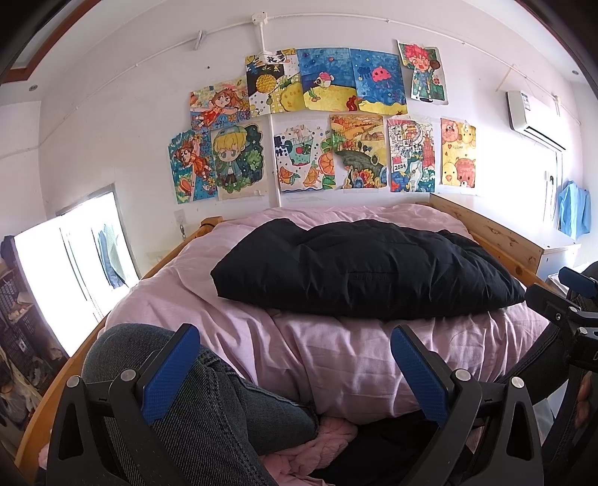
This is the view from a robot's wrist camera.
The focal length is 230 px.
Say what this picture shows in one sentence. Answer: A bedroom with a folded black padded item lying on a pink-covered bed, seen between the black and blue jaws of grippers, with colourful children's-style pictures on the wall behind.
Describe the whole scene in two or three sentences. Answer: A wooden-framed bed with pink bedding fills the middle of the room, and a puffy black folded item lies across it. Colourful paintings are stuck to the white wall above, with an air conditioner on the right and a bright window on the left. In the foreground are black gripper parts with blue pads and a person's leg in dark grey jeans.
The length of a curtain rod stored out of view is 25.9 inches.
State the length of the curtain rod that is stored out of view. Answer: 25.9 inches
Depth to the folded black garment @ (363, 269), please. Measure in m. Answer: The folded black garment @ (363, 269) sits about 0.309 metres away.
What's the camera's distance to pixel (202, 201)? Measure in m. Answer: About 1.106 metres from the camera.
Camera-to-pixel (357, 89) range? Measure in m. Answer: Its depth is about 0.825 metres.
